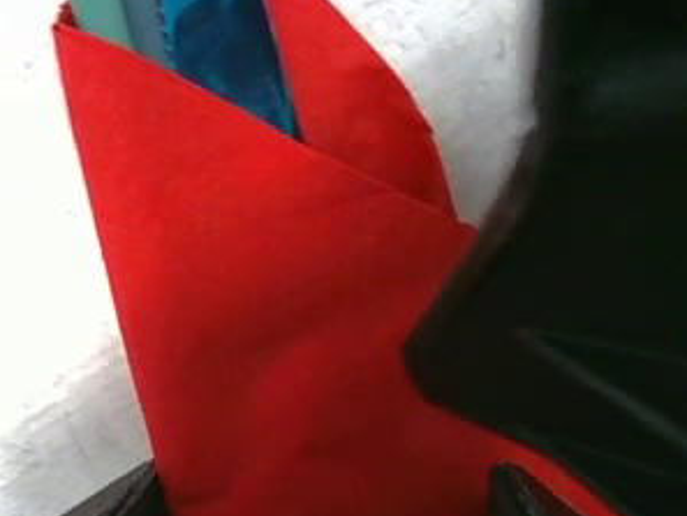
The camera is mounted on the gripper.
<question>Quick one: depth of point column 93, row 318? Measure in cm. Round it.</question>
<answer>15 cm</answer>
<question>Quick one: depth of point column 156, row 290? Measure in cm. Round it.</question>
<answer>14 cm</answer>
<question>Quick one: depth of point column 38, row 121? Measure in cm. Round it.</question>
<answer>15 cm</answer>
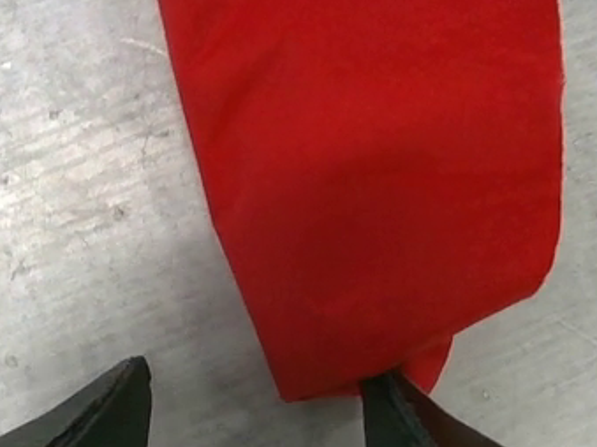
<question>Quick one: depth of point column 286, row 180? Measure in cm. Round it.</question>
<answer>13 cm</answer>
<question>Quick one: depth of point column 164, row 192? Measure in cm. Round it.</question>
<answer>15 cm</answer>
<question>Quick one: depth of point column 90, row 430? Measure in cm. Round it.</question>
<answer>10 cm</answer>
